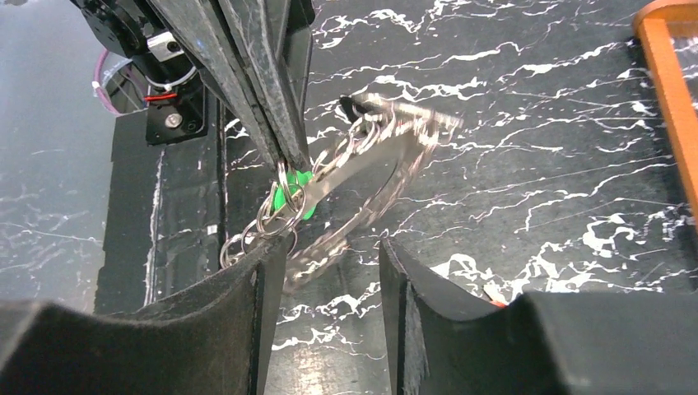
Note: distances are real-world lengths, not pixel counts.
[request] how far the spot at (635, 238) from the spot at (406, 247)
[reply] 187 mm
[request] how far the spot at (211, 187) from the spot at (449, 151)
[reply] 243 mm
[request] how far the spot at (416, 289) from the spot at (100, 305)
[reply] 351 mm
